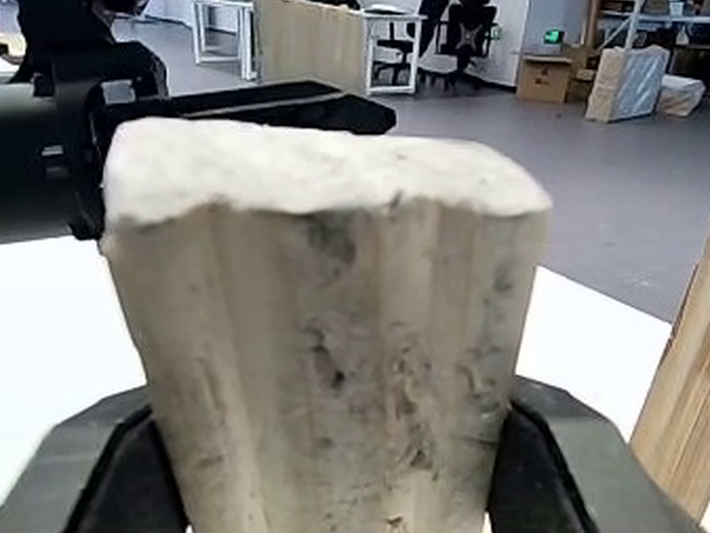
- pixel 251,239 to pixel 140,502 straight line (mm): 33
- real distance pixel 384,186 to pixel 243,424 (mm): 32
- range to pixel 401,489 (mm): 80
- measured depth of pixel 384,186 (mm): 68
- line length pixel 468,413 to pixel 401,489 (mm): 13
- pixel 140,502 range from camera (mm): 68
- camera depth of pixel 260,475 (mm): 77
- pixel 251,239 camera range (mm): 65
